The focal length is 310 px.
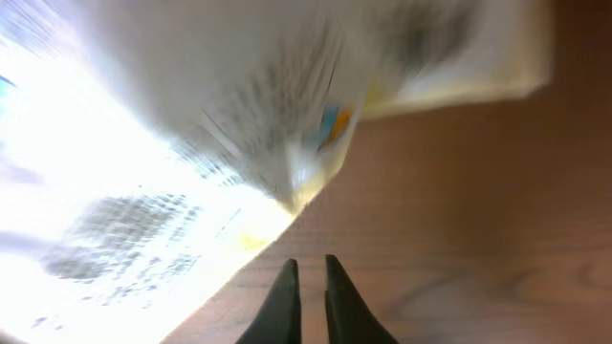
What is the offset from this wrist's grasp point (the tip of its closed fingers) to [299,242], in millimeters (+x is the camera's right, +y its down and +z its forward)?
(-2, 1, 63)

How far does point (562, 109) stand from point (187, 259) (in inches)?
7.87

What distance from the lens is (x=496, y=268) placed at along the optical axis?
21.6 cm

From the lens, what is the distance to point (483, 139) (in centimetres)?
15.3

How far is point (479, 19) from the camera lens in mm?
121

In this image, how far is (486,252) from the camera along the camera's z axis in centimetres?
20.3

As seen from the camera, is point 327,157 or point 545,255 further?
point 545,255

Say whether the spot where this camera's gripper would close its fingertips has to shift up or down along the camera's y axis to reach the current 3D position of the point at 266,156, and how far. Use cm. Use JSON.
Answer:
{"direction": "up", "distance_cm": 4.1}

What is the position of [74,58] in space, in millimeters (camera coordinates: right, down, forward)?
(-71, -35, 96)

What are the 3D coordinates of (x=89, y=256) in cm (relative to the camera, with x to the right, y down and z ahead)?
(-9.2, 3.7, 13.3)

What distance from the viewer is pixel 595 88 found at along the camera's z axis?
0.504 feet

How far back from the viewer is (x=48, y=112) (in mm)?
101

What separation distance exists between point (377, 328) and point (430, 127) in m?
0.106

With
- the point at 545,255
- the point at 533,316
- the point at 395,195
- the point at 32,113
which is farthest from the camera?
the point at 533,316

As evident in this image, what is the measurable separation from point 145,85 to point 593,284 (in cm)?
36.6

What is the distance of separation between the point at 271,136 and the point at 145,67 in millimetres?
49

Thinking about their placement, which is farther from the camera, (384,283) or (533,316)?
(533,316)

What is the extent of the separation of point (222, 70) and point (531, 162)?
16.9 centimetres

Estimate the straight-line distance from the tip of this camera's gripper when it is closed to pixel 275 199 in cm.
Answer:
5.2

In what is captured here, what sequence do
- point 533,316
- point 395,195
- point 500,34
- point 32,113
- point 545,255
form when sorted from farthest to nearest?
point 533,316 → point 545,255 → point 395,195 → point 500,34 → point 32,113

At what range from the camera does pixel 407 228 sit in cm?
17.3

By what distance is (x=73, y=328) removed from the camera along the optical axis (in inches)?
5.95

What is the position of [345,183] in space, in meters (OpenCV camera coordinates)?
(0.020, 0.006, 0.146)

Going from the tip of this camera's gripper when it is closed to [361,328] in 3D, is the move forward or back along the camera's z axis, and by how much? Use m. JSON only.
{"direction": "back", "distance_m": 0.037}

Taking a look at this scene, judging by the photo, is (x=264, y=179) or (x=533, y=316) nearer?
(x=264, y=179)

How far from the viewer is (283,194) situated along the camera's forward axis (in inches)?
5.52

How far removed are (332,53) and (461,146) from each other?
0.272 feet
